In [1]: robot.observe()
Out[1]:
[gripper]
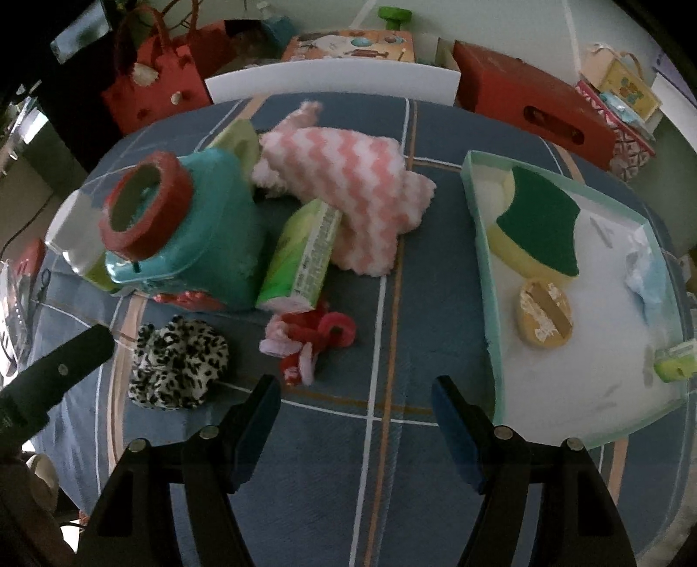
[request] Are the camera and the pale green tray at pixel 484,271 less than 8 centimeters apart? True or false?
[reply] false
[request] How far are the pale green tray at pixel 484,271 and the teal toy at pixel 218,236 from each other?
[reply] 15.8 centimeters
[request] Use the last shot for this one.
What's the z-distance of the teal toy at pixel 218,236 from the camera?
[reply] 11.1 centimeters
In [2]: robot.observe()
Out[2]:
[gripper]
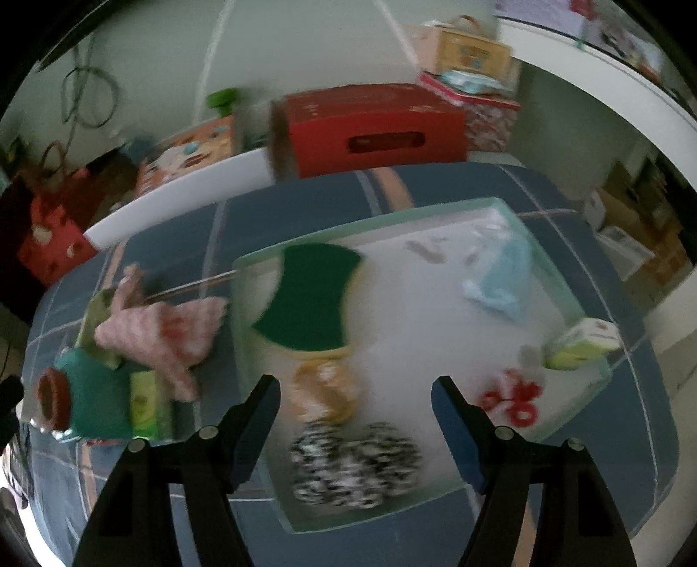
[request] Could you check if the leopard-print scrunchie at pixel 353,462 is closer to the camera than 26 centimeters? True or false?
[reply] true
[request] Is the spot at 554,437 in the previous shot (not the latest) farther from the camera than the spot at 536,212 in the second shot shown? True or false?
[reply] false
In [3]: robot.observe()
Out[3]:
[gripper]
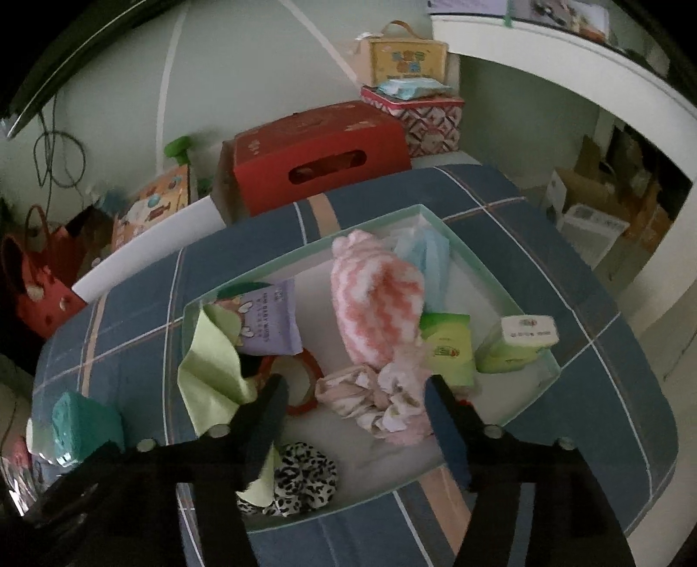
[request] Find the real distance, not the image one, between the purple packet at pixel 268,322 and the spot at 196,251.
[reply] 25.3 centimeters
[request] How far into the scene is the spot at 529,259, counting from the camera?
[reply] 26.1 centimeters
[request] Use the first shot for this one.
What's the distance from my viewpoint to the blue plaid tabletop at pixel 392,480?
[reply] 13.5 centimeters
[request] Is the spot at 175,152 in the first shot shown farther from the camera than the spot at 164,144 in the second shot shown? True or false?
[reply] false
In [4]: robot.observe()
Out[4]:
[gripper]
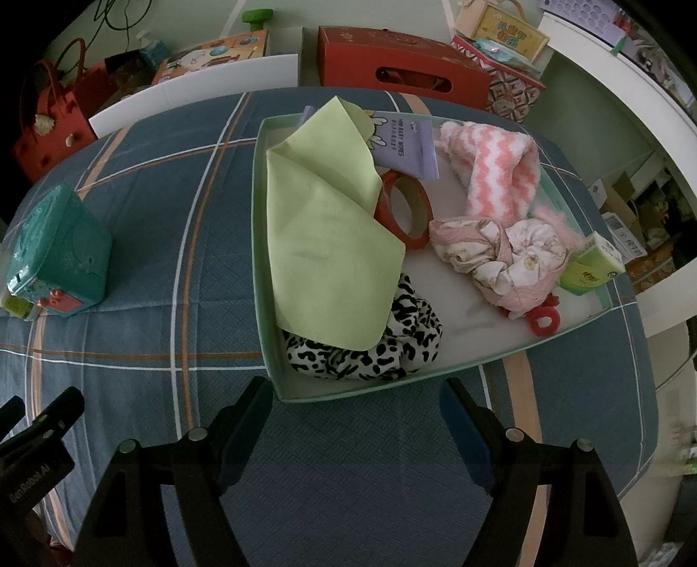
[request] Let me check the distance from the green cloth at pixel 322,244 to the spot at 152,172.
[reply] 23.8 centimeters
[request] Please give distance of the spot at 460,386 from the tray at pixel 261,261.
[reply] 12.2 centimeters
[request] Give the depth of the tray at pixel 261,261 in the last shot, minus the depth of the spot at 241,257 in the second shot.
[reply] -8.5 centimeters
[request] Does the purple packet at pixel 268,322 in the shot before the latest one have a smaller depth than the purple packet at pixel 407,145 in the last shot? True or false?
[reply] false
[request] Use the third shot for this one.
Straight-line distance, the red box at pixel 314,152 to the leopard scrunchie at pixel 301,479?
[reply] 48.4 centimeters
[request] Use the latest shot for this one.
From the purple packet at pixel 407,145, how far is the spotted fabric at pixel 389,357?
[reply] 13.7 centimeters
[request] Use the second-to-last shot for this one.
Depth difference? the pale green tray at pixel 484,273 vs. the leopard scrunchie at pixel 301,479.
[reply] 8.1 centimeters
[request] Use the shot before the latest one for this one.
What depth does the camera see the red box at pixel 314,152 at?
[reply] 42.6 centimeters
